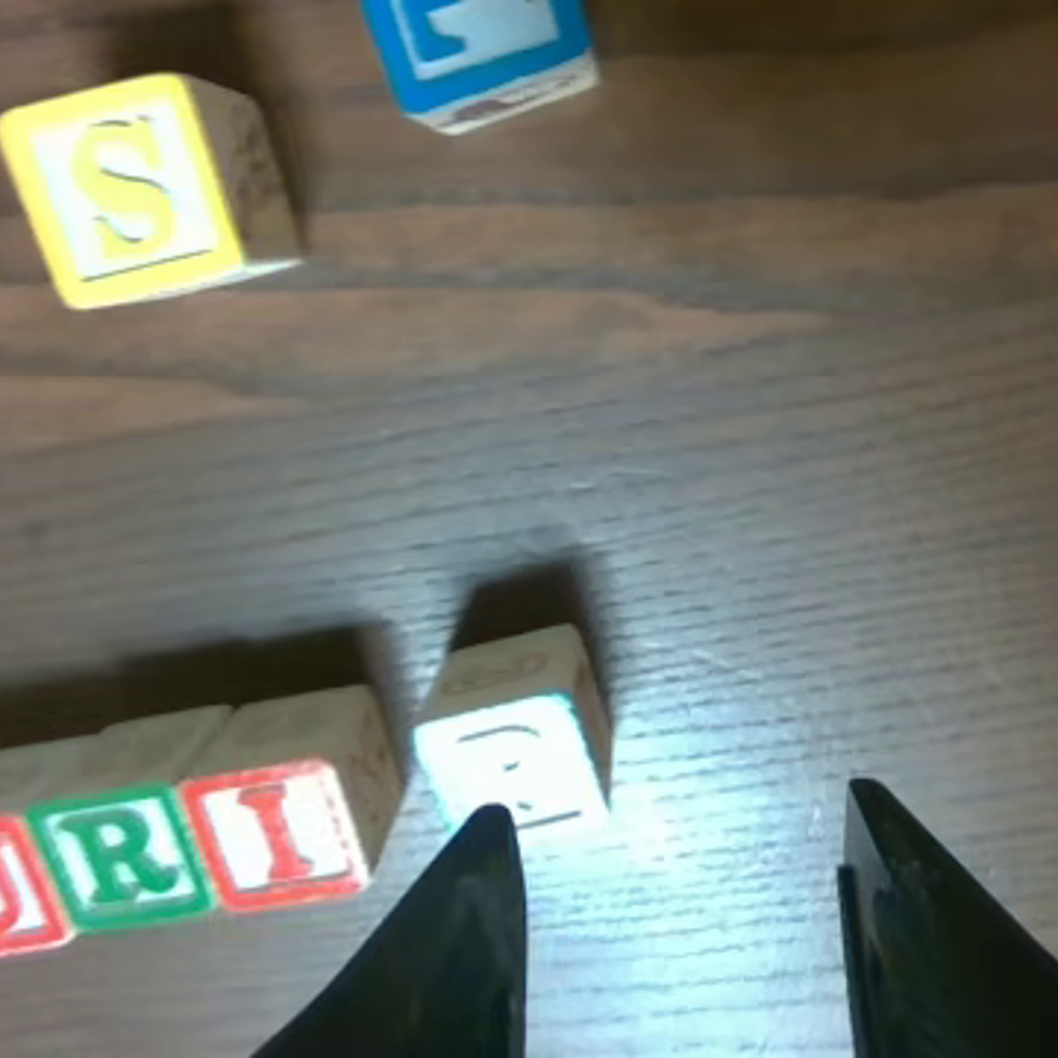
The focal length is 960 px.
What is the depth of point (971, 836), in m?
0.216
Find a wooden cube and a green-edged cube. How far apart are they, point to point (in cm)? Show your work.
Wooden cube: at (518, 724), depth ≈ 17.3 cm
Green-edged cube: at (113, 836), depth ≈ 17.8 cm
Gap across the image ≈ 8.1 cm
Depth gap = 17.8 - 17.3 = 0.5 cm
Total distance = √(gap across the image² + depth gap²) = √(8.1² + 0.5²) = 8.1 cm
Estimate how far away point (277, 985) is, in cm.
22.6
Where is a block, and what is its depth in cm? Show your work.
Pixel: (145, 171)
Opposite edges: (31, 218), (270, 158)
Apparent size = √((270 - 31)² + (218 - 158)²) = 246 px
Real size ≈ 3.8 cm
Distance = focal length · real size / apparent size = 960 · 3.8 / 246 = 14.8 cm
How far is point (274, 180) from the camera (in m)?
0.170
